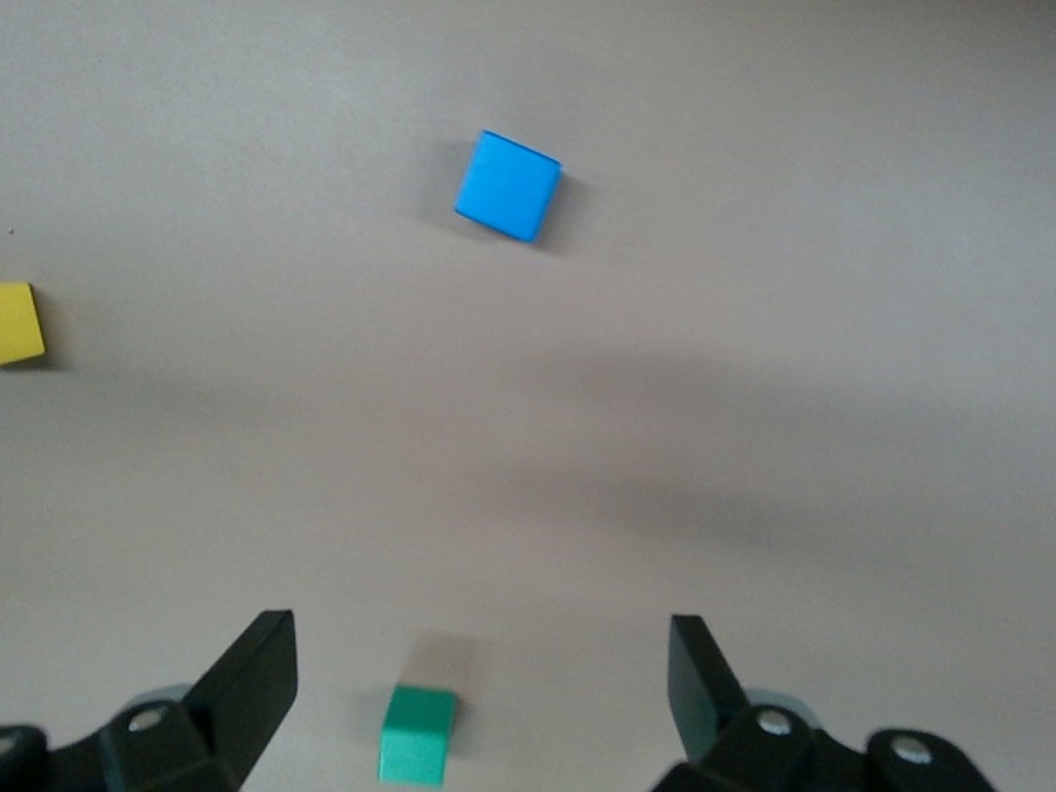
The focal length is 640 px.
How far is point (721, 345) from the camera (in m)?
0.439
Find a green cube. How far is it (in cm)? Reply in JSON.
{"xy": [419, 733], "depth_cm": 47.2}
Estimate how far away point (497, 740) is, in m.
0.529
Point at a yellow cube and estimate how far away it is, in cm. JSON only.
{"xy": [15, 324], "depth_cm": 42.2}
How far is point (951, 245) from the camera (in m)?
0.419
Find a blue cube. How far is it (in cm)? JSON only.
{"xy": [510, 183], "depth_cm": 36.6}
